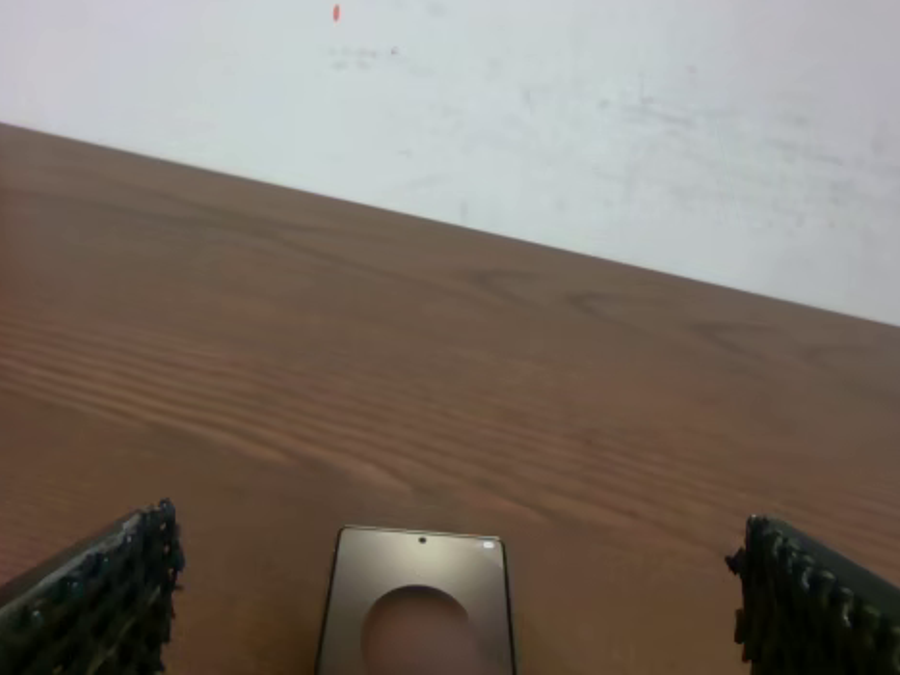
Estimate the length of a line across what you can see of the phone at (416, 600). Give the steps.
Actual span ≈ 7.9 cm
Endpoints: (326, 600), (509, 600)
Span in pixels = 509 - 326 = 183 px
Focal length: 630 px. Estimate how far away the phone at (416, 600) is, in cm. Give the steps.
Distance from the camera = focal length * actual span / span in pixels = 630 * 7.9 / 183 = 27.2 cm
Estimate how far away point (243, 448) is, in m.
0.323
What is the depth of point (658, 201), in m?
0.584
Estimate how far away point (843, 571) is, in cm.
7.3
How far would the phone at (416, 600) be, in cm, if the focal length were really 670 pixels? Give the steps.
Distance from the camera = focal length * actual span / span in pixels = 670 * 7.9 / 183 = 28.9 cm
